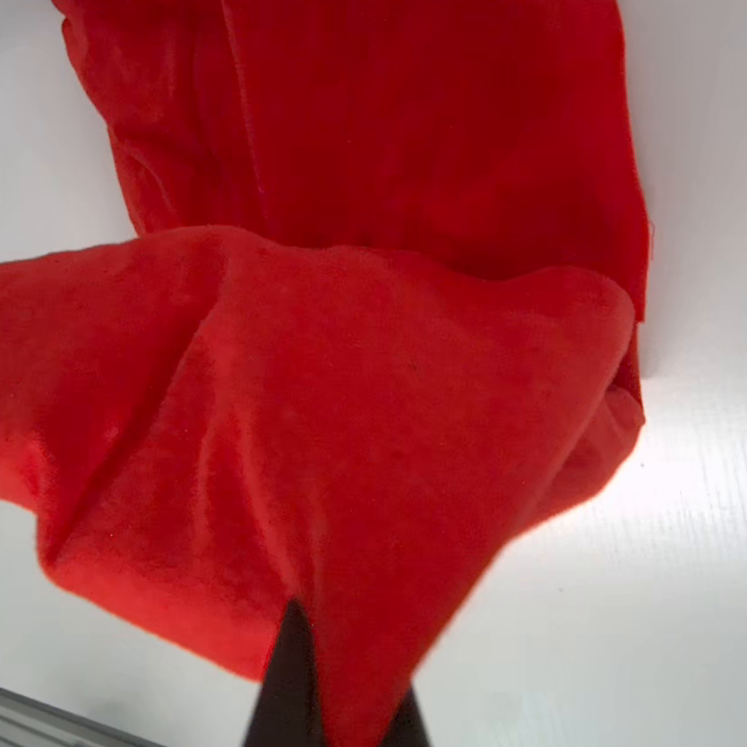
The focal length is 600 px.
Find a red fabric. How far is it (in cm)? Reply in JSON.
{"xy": [296, 477], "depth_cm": 9.4}
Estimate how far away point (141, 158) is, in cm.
28.8
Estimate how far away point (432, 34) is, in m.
0.200
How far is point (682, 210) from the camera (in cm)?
19.7
